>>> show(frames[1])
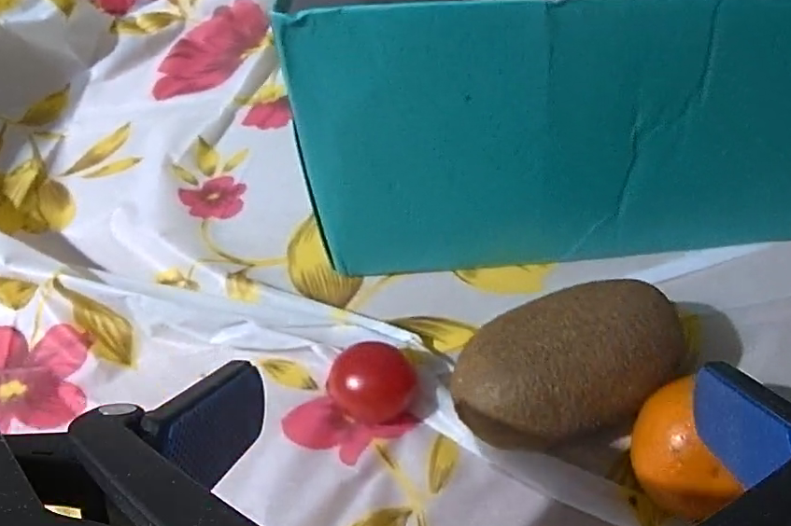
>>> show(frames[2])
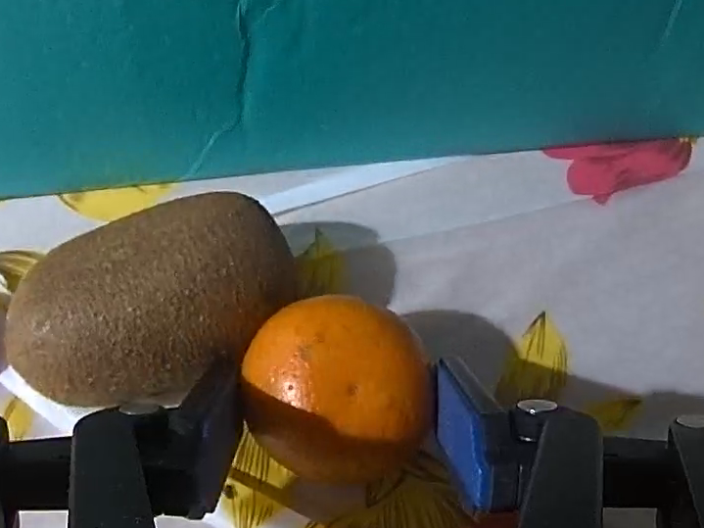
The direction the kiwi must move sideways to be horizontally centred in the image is right.
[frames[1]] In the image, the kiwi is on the right.
